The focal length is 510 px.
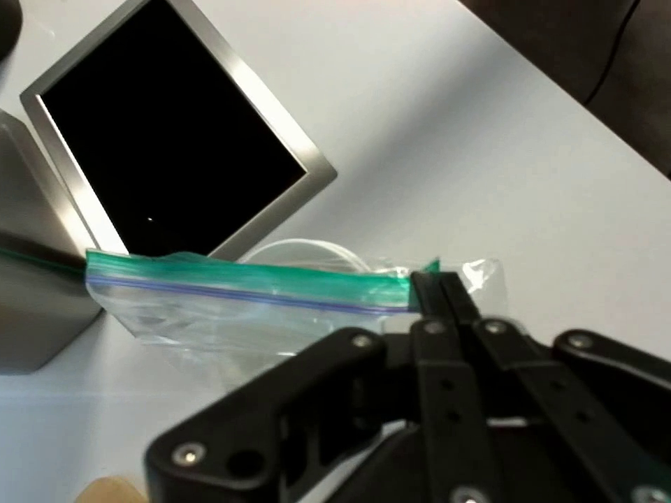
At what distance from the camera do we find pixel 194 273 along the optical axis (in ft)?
0.607

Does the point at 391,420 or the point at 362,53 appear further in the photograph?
the point at 362,53

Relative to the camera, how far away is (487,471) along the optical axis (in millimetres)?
73

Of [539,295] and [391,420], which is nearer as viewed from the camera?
[391,420]

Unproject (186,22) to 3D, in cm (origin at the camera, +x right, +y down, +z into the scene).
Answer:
(-13.3, -20.5, 45.9)

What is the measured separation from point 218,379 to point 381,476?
0.986 feet

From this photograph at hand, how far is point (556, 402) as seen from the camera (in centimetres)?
9.2

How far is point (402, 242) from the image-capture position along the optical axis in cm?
35.2

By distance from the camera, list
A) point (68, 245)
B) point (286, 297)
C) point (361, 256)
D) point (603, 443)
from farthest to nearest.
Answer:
point (68, 245) > point (361, 256) > point (286, 297) > point (603, 443)

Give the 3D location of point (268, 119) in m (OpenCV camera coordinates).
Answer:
(-0.053, -0.104, 0.406)

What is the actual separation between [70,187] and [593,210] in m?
0.409

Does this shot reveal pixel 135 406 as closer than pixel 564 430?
No

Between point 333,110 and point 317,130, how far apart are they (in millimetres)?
20

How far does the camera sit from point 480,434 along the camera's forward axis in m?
0.083

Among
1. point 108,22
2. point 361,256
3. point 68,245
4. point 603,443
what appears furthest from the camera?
point 108,22

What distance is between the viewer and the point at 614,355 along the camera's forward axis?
0.113 metres

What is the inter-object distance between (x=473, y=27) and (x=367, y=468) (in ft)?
1.203

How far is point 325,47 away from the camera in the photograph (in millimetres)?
411

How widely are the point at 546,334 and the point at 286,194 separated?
0.203 m

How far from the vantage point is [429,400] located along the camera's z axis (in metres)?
0.092

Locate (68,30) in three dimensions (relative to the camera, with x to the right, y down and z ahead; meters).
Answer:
(-0.261, -0.217, 0.505)

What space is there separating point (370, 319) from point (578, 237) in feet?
0.655

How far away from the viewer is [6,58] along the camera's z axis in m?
0.521
